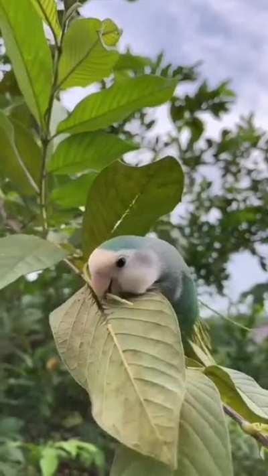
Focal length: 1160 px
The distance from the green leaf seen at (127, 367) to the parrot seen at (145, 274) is 80 millimeters.
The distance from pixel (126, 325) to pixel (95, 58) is 272 millimeters.
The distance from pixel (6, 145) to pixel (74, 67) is 96 millimeters.
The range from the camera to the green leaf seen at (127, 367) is 556 millimeters.
